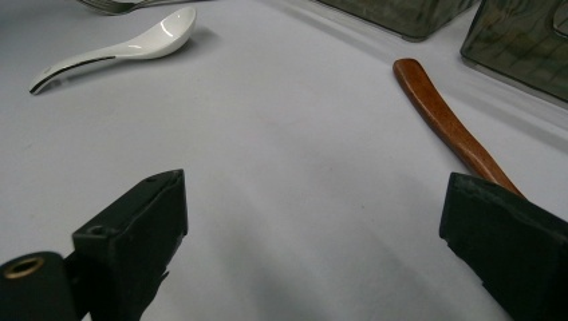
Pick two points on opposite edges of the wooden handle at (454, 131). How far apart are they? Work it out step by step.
True size ~ 1.2 cm
Edges: (444, 140), (463, 125)
Apparent size = sqrt((463 - 444)**2 + (140 - 125)**2) = 24 px
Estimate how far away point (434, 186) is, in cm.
13.3
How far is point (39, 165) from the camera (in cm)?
16.9
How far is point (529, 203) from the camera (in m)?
0.064
